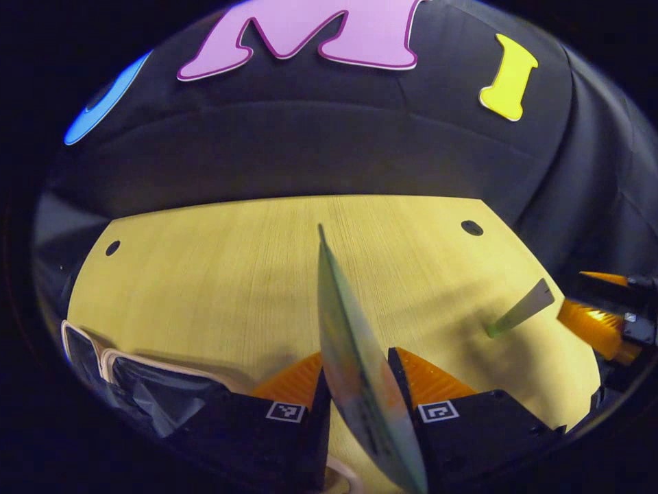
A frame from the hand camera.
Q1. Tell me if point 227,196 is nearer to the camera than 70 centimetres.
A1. Yes

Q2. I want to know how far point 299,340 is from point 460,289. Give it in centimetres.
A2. Straight line: 24.5 centimetres.

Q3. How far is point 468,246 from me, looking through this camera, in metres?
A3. Looks like 0.348 metres.

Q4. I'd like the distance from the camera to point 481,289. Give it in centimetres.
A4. Depth: 27.7 centimetres.

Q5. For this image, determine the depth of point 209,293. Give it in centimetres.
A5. Estimated at 28.5 centimetres.

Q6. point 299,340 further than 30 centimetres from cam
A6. No

